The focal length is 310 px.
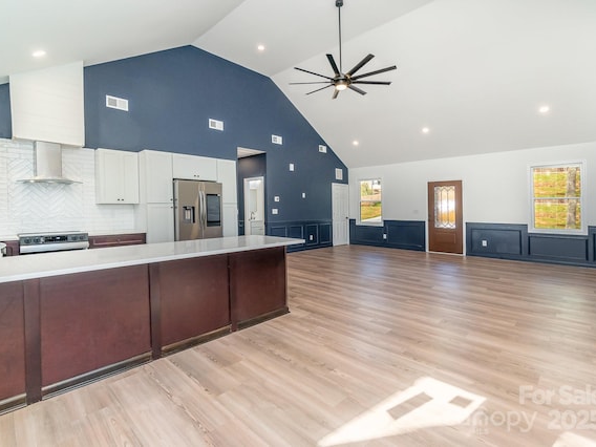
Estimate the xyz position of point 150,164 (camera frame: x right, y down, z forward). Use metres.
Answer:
(-2.42, -0.97, 5.01)

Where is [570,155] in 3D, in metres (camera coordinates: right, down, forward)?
(5.51, -1.37, 6.40)

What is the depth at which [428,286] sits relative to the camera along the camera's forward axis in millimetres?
4775

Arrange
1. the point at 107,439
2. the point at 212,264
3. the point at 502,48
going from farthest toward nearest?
the point at 502,48, the point at 212,264, the point at 107,439

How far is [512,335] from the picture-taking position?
2.97 metres

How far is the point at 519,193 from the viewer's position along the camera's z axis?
700 centimetres

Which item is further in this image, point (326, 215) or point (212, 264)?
point (326, 215)

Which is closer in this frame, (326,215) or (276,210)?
(276,210)

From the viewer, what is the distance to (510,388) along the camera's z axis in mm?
2093

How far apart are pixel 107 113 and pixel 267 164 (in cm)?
358

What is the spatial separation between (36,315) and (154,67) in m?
5.00

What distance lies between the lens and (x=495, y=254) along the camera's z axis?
7344 millimetres

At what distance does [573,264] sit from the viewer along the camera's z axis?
636cm

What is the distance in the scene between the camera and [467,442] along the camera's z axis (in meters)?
1.61

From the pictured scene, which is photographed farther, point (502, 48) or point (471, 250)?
point (471, 250)

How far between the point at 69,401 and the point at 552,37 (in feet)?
23.3

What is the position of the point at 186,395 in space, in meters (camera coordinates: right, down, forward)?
(-0.75, 1.14, 2.04)

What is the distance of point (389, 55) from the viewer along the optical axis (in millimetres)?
5895

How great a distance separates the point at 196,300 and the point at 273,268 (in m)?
0.97

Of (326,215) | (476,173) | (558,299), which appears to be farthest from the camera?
(326,215)

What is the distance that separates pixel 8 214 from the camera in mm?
4034

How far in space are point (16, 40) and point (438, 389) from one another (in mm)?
4884

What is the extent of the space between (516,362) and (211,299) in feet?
8.52
